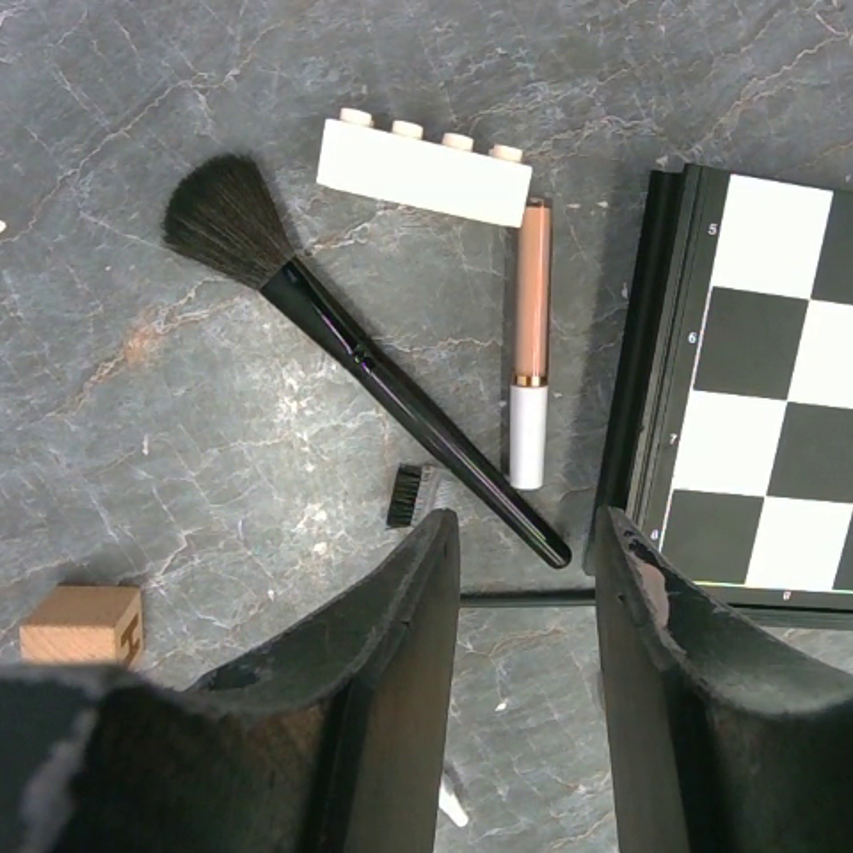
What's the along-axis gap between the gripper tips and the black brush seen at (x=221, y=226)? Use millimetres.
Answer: Looks like 125 mm.
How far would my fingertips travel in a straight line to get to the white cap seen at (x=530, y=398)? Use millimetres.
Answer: Estimated at 132 mm.
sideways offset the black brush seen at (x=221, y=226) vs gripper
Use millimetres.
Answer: Roughly 97 mm left.
